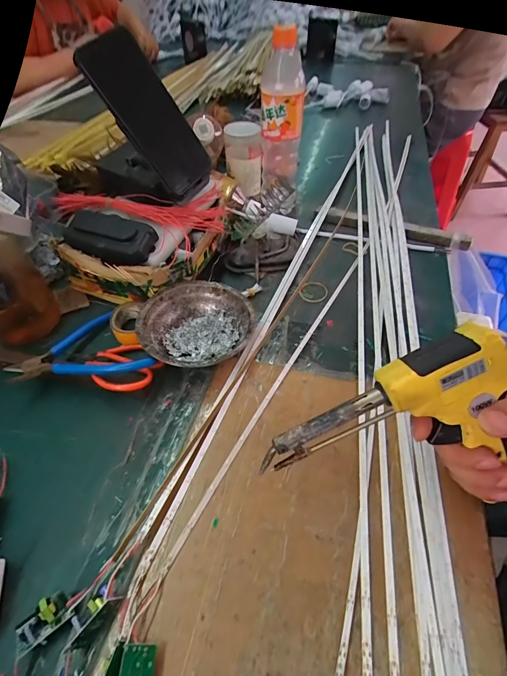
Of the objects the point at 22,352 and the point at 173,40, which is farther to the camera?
the point at 173,40

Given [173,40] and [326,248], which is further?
[173,40]

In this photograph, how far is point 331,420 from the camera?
245mm

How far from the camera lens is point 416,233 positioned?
53.0 cm

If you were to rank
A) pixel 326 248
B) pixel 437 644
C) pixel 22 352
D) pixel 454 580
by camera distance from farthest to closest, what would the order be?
pixel 326 248, pixel 22 352, pixel 454 580, pixel 437 644

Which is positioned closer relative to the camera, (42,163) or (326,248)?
(326,248)

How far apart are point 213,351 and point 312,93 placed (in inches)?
41.76

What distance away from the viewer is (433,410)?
0.241 meters

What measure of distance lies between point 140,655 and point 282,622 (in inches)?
3.71

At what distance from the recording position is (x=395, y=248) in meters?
0.509

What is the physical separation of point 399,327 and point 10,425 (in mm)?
431

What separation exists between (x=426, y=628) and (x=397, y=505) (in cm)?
7.8

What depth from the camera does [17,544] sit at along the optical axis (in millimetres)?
278

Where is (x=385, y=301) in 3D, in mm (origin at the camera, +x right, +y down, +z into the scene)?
(162, -45, 427)

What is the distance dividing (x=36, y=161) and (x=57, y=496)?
710 millimetres

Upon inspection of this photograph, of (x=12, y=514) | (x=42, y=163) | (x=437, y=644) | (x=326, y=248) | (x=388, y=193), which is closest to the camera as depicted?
(x=437, y=644)

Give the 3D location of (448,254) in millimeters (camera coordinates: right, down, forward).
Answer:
(284, -121, 510)

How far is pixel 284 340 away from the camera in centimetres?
41.5

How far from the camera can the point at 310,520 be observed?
0.928 ft

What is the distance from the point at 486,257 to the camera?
1.309 metres

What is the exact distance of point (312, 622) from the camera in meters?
0.242

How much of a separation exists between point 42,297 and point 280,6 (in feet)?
5.433

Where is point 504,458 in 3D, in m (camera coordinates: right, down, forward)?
(0.189, 0.091, 0.263)
